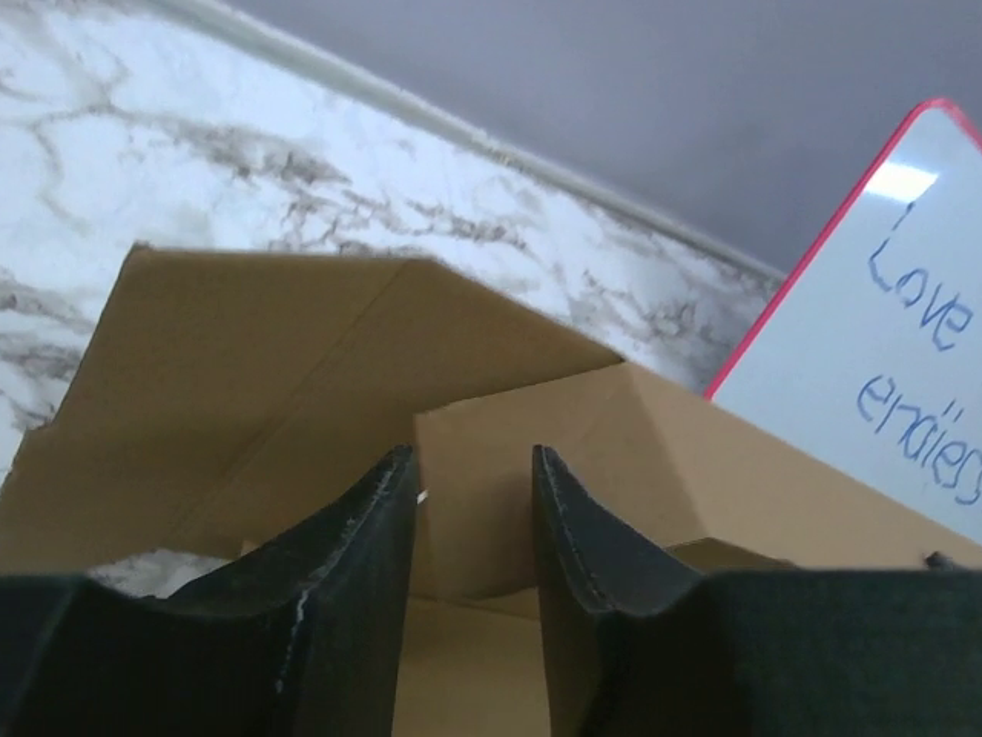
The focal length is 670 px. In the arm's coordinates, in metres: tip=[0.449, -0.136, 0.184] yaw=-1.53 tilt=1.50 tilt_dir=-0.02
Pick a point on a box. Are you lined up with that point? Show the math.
Box: pixel (275, 361)
Spot straight below the gripper: (443, 478)
Error right in the image ≈ -0.042 m
Error up in the image ≈ 0.017 m
Image right, in the arm's axes = (cos(yaw), sin(yaw)) = (cos(-1.53), sin(-1.53)) = (0.041, -0.999)
Image up, in the arm's axes = (-sin(yaw), cos(yaw)) = (0.999, 0.041)
Move = error right × image right + error up × image up = -0.042 × (0.041, -0.999) + 0.017 × (0.999, 0.041) = (0.015, 0.043) m
Target = tip + move = (0.449, -0.136) + (0.015, 0.043) = (0.464, -0.093) m
Distance to move = √(0.015² + 0.043²) = 0.046 m
Lined up (within 0.02 m)? 0.046 ≥ 0.02, so no
